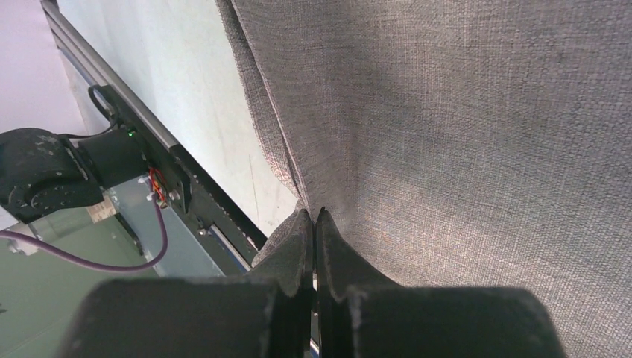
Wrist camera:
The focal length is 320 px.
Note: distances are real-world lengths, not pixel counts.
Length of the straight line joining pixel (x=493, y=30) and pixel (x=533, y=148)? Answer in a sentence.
Pixel (x=533, y=148) lies at a distance from pixel (x=493, y=30) of about 4.1 centimetres.
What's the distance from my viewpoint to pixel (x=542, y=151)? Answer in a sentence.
Pixel (x=542, y=151) has a depth from the camera of 10.5 centimetres.
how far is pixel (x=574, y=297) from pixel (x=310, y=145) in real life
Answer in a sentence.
The Euclidean distance from pixel (x=310, y=145) to pixel (x=574, y=297) measures 11.7 centimetres.
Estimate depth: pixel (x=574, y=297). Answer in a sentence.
The depth at pixel (x=574, y=297) is 11.9 centimetres.
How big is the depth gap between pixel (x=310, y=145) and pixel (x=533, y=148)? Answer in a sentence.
The depth offset of pixel (x=310, y=145) relative to pixel (x=533, y=148) is 3.1 centimetres.
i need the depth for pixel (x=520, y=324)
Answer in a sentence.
In this image, the depth of pixel (x=520, y=324) is roughly 3.0 centimetres.
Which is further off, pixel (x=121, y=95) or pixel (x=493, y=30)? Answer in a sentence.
Of the pair pixel (x=121, y=95) and pixel (x=493, y=30), the one farther out is pixel (x=121, y=95).
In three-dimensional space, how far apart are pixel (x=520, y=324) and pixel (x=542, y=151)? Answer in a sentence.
The distance of pixel (x=520, y=324) from pixel (x=542, y=151) is about 9.5 centimetres.
